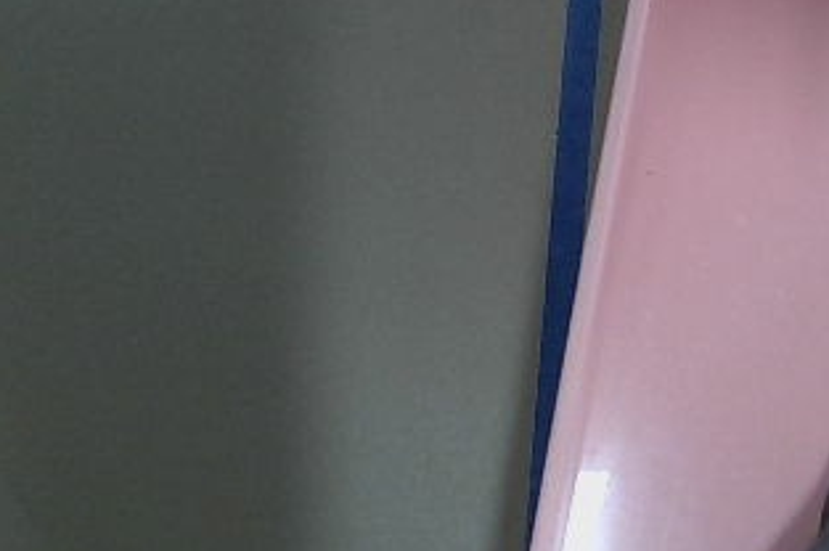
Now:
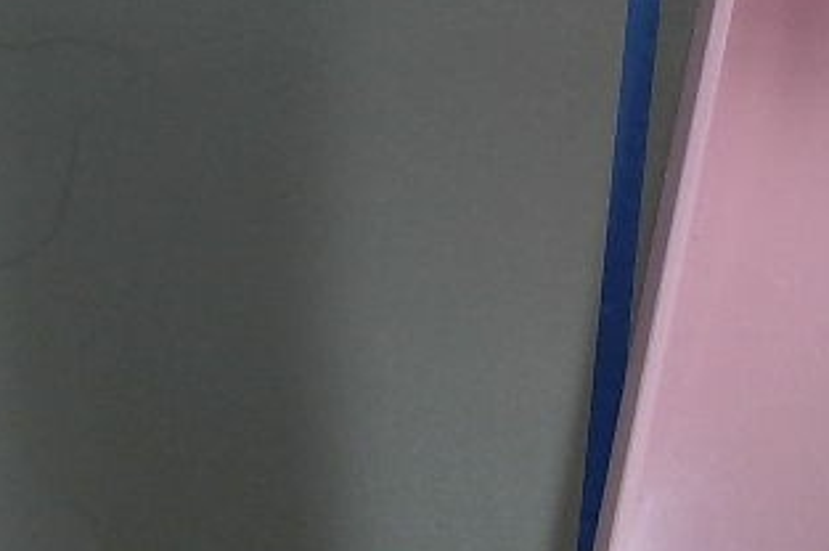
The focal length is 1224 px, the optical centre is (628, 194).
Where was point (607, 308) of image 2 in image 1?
[556, 249]
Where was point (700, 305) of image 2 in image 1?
[655, 245]
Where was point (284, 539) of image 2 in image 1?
[215, 496]
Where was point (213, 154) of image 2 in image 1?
[130, 88]
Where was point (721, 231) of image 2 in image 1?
[676, 166]
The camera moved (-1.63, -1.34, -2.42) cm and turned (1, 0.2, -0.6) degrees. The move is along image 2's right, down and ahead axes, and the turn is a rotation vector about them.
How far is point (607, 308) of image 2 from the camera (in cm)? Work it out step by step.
In image 1: (556, 249)
Lens distortion: small
Corrected for the turn = (556, 249) rotated by (-1, -0.2, 0.6) degrees = (551, 270)
Disparity in x = 551 − 607 = -56 px
Pixels from centre = 551 − 628 = -77 px
Depth = (focal length × move right − pixels from centre × move ahead) ÷ disparity = (1224 × (-1.63) − (-77) × (-2.42)) ÷ (-56) = (-1995.12 − 186.34) ÷ (-56) = -2181.46 ÷ (-56) = 39.0 cm
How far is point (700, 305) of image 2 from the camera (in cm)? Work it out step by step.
In image 1: (655, 245)
Lens distortion: small
Corrected for the turn = (655, 245) rotated by (-1, -0.2, 0.6) degrees = (650, 267)
Disparity in x = 650 − 700 = -50 px
Pixels from centre = 650 − 628 = 22 px
Depth = (focal length × move right − pixels from centre × move ahead) ÷ disparity = (1224 × (-1.63) − 22 × (-2.42)) ÷ (-50) = (-1995.12 − (-53.24)) ÷ (-50) = -1941.88 ÷ (-50) = 38.8 cm
